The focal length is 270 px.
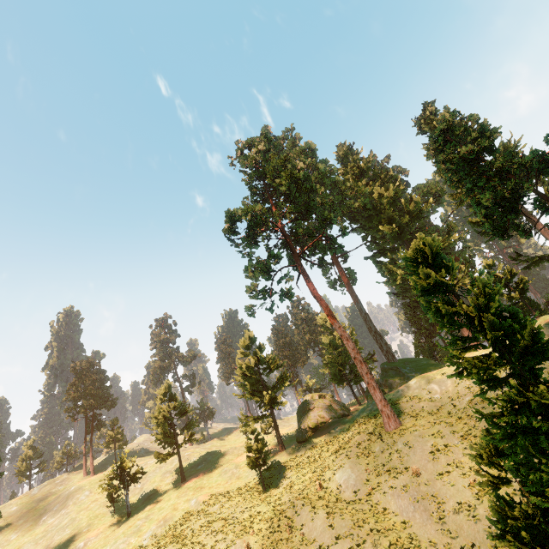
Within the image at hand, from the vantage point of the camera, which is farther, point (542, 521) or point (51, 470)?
point (51, 470)

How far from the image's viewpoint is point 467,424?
24.3 meters

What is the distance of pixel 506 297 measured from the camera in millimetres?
33281

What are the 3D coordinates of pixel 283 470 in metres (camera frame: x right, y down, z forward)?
(1.02, 22.10, 30.95)

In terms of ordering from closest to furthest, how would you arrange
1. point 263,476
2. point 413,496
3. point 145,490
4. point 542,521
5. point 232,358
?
point 542,521
point 413,496
point 263,476
point 145,490
point 232,358

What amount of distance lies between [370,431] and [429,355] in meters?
20.4

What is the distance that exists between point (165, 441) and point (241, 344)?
18.9 meters

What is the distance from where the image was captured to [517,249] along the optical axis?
74.8 m

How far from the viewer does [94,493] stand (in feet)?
149

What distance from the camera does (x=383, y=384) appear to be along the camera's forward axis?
137ft

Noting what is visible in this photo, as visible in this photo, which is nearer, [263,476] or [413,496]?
[413,496]

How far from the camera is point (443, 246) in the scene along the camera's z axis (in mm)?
47062

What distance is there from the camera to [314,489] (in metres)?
25.3

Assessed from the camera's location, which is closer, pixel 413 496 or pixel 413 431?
pixel 413 496

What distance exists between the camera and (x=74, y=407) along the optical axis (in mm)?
61281

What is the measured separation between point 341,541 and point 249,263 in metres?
28.1

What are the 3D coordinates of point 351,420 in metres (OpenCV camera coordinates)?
(10.10, 19.25, 36.12)

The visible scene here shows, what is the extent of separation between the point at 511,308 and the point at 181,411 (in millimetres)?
45387

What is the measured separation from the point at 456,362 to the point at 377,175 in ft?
183

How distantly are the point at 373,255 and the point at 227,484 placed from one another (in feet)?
144

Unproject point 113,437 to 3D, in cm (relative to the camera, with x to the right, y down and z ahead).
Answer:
(-3457, 3494, 5900)

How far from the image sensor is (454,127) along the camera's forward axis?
26.6 metres

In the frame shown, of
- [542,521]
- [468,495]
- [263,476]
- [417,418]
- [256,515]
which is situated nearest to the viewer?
[542,521]
